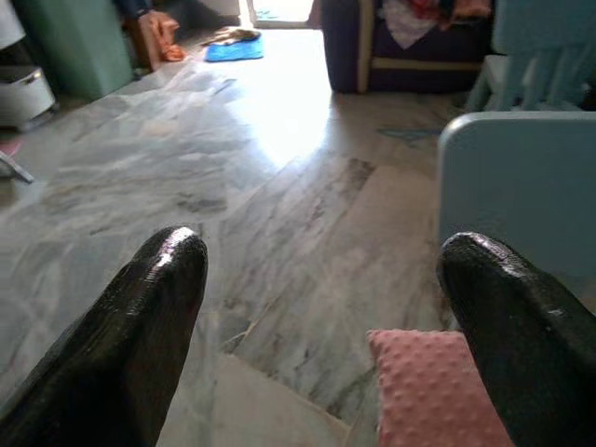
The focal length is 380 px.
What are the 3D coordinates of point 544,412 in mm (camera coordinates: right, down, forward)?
(42, 33, 66)

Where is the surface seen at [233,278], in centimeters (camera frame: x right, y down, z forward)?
(-18.8, 15.2, 104.9)

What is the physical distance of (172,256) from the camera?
0.082m

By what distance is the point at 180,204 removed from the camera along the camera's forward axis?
4.222 feet

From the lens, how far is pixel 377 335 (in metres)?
0.552

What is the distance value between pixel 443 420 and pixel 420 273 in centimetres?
63.5

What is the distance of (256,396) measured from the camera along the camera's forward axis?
32.40 inches

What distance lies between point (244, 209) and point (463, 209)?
91.0 centimetres

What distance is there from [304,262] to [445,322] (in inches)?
15.65

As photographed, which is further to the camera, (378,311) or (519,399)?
(378,311)

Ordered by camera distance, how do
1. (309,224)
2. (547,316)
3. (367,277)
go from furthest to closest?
(309,224)
(367,277)
(547,316)

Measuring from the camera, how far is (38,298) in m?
1.026

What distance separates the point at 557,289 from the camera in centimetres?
6.8

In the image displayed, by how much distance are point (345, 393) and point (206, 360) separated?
32.6 centimetres

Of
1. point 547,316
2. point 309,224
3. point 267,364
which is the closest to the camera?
point 547,316

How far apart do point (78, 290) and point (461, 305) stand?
1161mm

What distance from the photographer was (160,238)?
9.0cm

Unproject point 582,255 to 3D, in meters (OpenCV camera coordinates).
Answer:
(0.322, 0.036, 0.434)

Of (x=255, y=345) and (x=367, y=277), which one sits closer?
(x=255, y=345)

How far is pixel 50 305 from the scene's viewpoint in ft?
3.300

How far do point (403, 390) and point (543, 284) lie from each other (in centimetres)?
44.7

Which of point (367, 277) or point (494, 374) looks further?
point (367, 277)

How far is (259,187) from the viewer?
1338 mm
